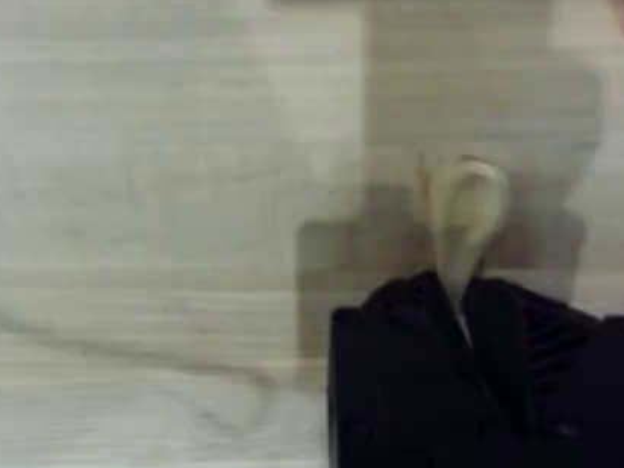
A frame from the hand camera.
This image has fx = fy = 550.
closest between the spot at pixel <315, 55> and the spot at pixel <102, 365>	The spot at pixel <315, 55>
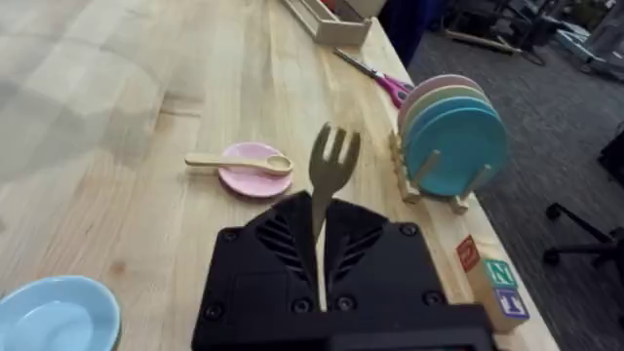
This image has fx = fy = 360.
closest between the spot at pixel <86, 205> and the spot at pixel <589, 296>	The spot at pixel <86, 205>
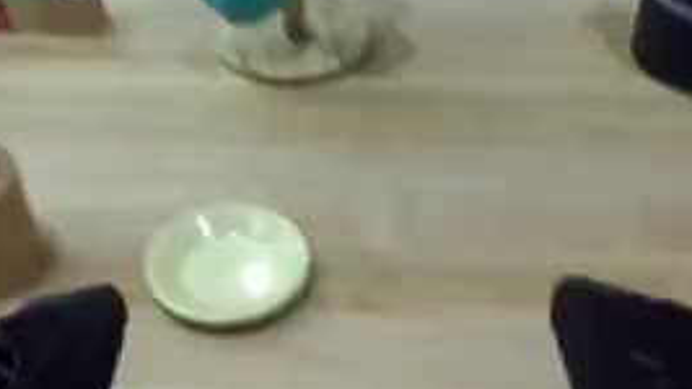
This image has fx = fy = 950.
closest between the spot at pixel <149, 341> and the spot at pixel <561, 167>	The spot at pixel <149, 341>
